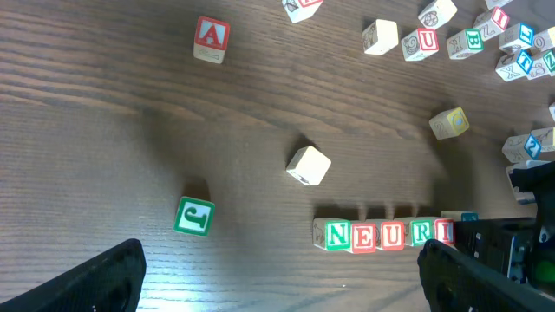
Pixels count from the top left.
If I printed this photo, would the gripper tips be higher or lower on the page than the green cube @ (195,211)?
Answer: lower
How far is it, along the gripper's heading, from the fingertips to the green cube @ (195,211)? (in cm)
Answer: roughly 13.1cm
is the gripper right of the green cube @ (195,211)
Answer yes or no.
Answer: yes
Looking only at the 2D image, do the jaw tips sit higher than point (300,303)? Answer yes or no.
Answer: yes
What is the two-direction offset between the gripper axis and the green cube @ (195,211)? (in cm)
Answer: 7.3cm left, then 8.1cm down
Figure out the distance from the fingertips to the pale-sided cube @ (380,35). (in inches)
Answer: roughly 12.7in
